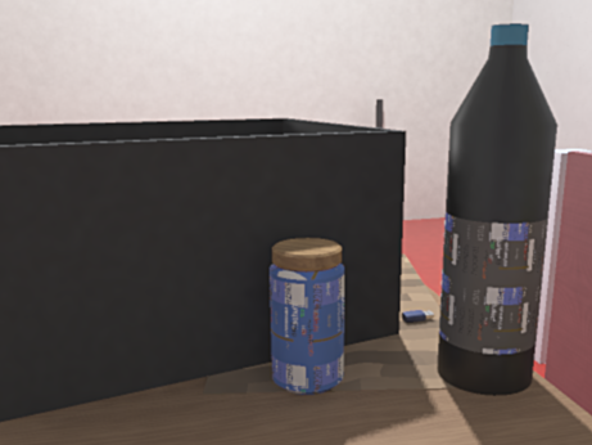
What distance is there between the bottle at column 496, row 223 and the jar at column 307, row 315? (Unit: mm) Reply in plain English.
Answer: The bottle at column 496, row 223 and the jar at column 307, row 315 are 173 mm apart.
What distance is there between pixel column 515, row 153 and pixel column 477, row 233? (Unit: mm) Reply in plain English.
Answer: Pixel column 515, row 153 and pixel column 477, row 233 are 71 mm apart.
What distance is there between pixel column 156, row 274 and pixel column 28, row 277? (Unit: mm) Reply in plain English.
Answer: Pixel column 156, row 274 and pixel column 28, row 277 are 98 mm apart.
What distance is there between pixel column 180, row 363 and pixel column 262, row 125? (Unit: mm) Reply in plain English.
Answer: Pixel column 180, row 363 and pixel column 262, row 125 are 403 mm apart.
